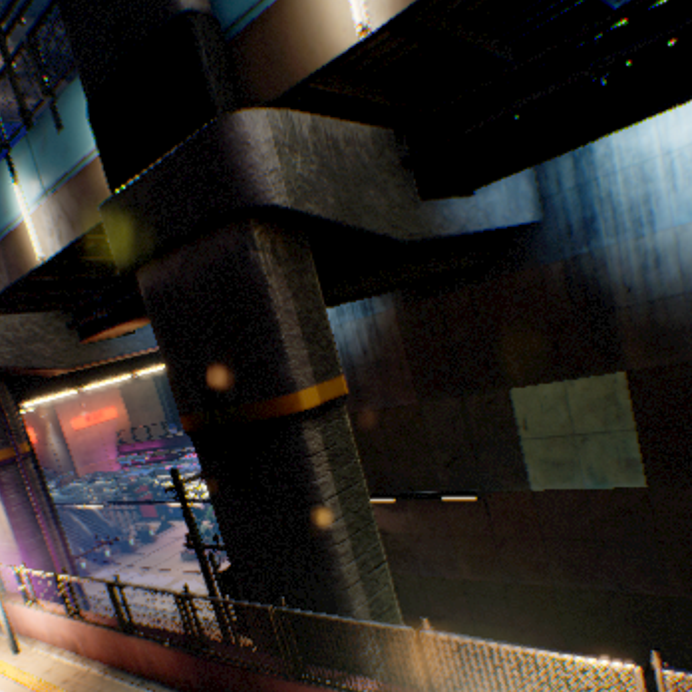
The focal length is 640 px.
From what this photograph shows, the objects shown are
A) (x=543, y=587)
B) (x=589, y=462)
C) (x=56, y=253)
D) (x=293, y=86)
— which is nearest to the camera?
(x=293, y=86)

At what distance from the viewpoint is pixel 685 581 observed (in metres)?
16.3

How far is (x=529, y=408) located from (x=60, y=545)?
1562 cm

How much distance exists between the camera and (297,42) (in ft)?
31.9

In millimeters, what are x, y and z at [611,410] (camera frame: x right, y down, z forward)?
(6586, 1784, 16762)

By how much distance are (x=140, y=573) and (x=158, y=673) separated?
99.6ft

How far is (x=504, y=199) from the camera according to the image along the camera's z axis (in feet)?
51.3

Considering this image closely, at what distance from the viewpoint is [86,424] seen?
53369 millimetres

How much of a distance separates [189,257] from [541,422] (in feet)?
36.8

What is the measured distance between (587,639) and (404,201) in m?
13.8

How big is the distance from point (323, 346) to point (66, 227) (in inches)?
290

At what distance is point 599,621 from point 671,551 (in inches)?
121

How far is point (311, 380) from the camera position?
10474 mm

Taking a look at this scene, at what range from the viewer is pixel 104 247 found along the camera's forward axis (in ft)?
54.0

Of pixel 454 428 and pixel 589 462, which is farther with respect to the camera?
pixel 454 428

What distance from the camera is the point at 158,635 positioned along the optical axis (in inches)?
458

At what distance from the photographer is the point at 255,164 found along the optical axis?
387 inches

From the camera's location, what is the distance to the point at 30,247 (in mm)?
15576

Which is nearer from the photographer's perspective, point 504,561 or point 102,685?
point 102,685

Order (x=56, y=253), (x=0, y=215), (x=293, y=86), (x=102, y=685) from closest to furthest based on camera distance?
(x=293, y=86) < (x=102, y=685) < (x=56, y=253) < (x=0, y=215)

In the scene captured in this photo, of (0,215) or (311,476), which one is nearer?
(311,476)

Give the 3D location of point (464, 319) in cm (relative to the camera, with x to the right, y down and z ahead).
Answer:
(324, -58, 1880)

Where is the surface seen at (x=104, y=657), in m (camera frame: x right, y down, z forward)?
(-5.47, 7.05, 12.97)
